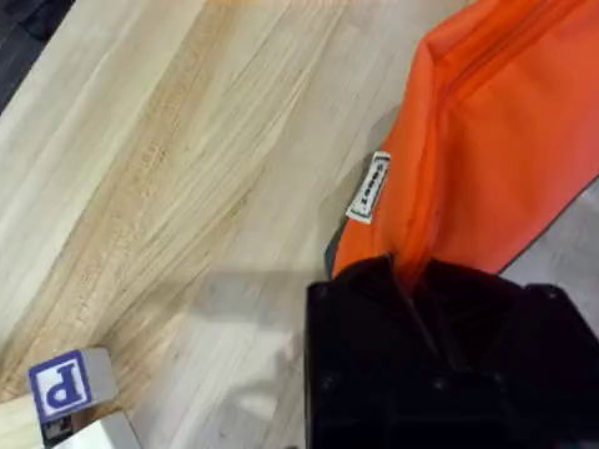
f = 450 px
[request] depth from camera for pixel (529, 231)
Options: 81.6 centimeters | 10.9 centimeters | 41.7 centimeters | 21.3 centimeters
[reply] 21.3 centimeters
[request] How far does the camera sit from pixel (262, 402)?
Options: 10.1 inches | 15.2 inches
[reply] 10.1 inches
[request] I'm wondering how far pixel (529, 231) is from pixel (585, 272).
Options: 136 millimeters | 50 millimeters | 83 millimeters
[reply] 83 millimeters
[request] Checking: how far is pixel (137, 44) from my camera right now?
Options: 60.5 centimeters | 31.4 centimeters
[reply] 31.4 centimeters
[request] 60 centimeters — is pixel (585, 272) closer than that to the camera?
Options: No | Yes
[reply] Yes
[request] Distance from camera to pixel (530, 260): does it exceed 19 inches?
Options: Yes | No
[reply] No
